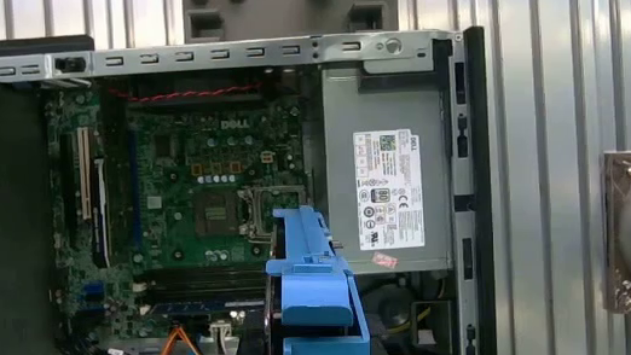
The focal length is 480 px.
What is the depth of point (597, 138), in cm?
47.0
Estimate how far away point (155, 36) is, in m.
0.470
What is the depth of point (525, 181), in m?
0.472
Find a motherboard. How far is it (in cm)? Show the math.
Position in the image: (166, 187)
Opposite edges: (53, 214), (306, 200)
Span in pixels = √((306 - 53)² + (214 - 200)²) = 253 px
Real span ≈ 24.3 cm
Distance = focal length × real span / span in pixels = 480 × 24.3 / 253 = 46.1 cm
